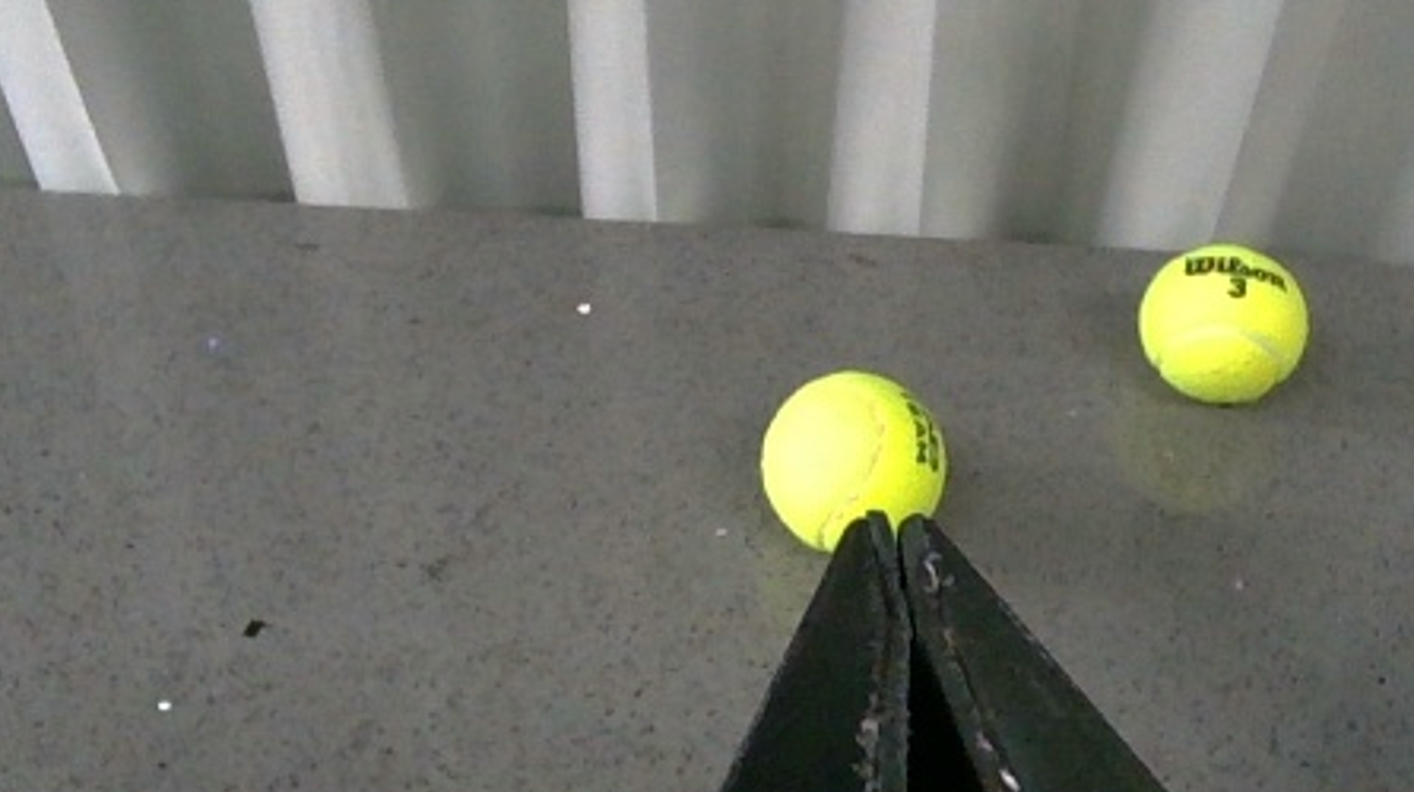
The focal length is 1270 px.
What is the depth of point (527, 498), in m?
0.49
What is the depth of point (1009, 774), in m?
0.07
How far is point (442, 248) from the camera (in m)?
0.64
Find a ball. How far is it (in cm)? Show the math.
Location: (1222, 321)
Edges: (1139, 324), (1307, 324)
Span in the image = 1307 - 1139 = 168 px
True span ~ 6.9 cm
Distance from the camera = focal length * true span / span in the image = 1270 * 6.9 / 168 = 52.2 cm
